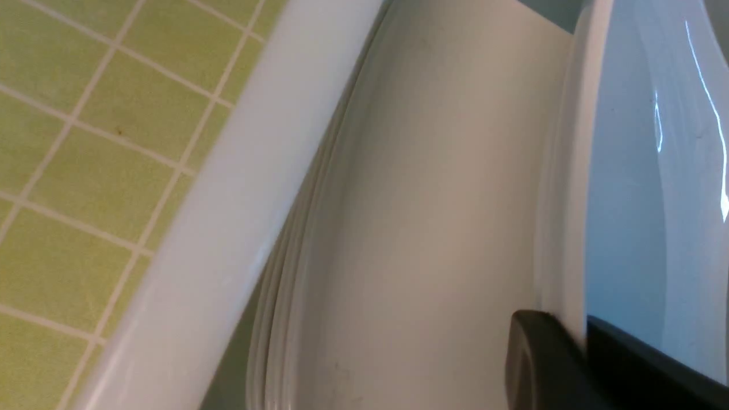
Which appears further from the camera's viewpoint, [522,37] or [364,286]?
[522,37]

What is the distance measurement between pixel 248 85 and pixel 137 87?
14.9 cm

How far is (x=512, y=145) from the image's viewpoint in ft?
0.805

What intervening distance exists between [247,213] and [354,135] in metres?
0.110

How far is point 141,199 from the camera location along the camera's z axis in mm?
227

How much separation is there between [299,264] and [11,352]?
4.58 inches

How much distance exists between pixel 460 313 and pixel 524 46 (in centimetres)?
13.1

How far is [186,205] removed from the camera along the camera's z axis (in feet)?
0.331

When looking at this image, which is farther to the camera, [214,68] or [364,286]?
[214,68]

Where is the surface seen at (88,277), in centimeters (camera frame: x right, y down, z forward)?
(-11.3, 3.0, 21.4)

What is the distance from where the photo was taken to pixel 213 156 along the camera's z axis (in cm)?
10.4

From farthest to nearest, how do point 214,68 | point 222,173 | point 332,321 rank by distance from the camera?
point 214,68 > point 332,321 > point 222,173

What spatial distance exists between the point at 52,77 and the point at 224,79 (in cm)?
7.1

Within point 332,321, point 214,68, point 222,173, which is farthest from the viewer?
point 214,68

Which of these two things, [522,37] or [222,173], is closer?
[222,173]

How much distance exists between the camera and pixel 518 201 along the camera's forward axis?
0.243 m

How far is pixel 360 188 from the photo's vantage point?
0.208 meters

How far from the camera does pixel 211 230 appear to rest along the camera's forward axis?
10.1 centimetres

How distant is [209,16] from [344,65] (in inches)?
6.36

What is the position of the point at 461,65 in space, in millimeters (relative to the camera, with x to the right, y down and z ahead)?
(44, -63, 236)

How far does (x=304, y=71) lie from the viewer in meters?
0.115

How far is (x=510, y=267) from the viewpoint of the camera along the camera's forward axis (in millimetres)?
236

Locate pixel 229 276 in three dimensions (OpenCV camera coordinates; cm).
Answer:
(-2.6, 1.4, 10.1)
